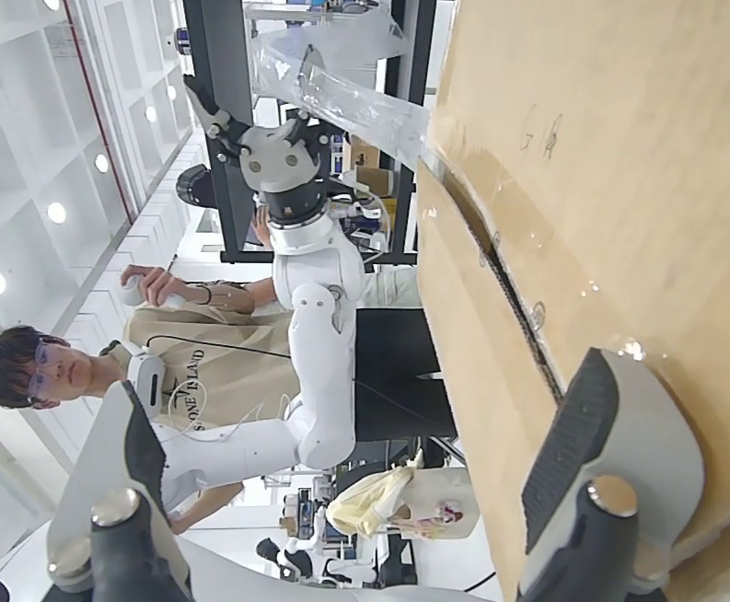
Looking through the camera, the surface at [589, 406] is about nine centimetres away.
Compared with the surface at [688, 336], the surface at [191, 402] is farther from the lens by ninety centimetres.
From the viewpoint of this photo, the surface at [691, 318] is nine centimetres away.
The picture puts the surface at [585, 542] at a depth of seven centimetres.
